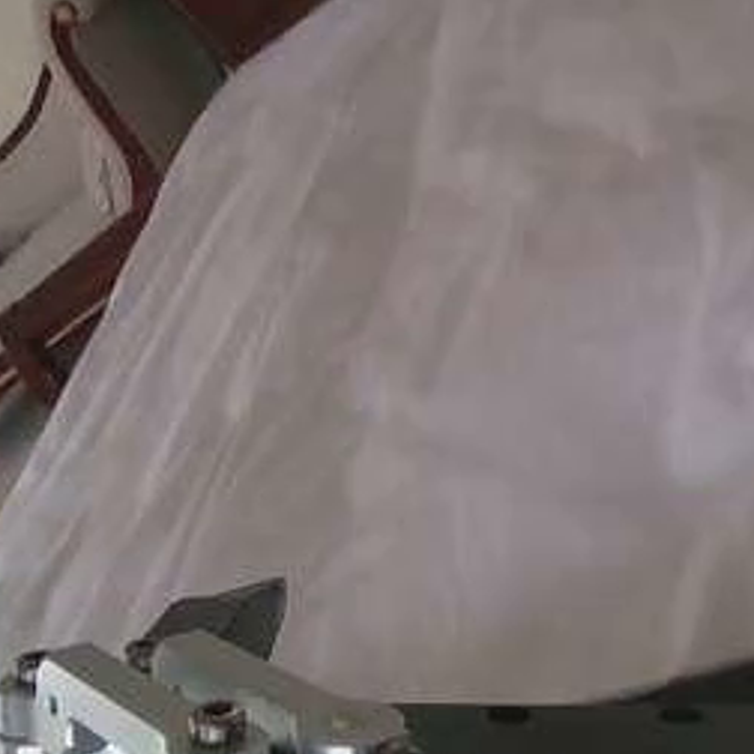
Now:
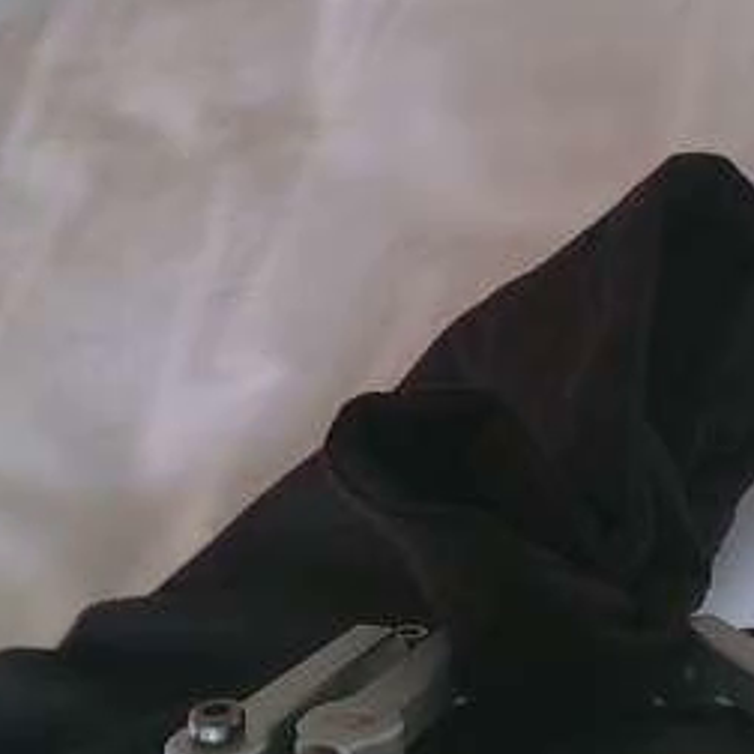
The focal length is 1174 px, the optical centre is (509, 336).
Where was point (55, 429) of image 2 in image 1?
[566, 418]
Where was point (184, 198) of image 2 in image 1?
[655, 201]
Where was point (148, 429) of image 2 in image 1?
[675, 420]
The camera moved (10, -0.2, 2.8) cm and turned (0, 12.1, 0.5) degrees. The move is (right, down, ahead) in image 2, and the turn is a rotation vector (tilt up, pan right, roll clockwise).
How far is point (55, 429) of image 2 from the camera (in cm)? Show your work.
Match in image 1: (566, 418)
Lens distortion: small
Corrected for the turn = (566, 418) rotated by (0, -12.1, -0.5) degrees = (317, 420)
Parallax in x = 317 - 55 = 262 px
Pixels from centre = 317 - 509 = -192 px
Depth = (focal length * move right - pixels from centre * move ahead) / parallax = (1174 * 10 - (-192) * 2.8) / 262 = (11740 - (-537.6)) / 262 = 12277.6 / 262 = 46.9 cm
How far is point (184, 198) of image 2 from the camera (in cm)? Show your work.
Match in image 1: (655, 201)
Lens distortion: small
Corrected for the turn = (655, 201) rotated by (0, -12.1, -0.5) degrees = (405, 201)
Parallax in x = 405 - 184 = 221 px
Pixels from centre = 405 - 509 = -104 px
Depth = (focal length * move right - pixels from centre * move ahead) / parallax = (1174 * 10 - (-104) * 2.8) / 221 = (11740 - (-291.2)) / 221 = 12031.2 / 221 = 54.4 cm
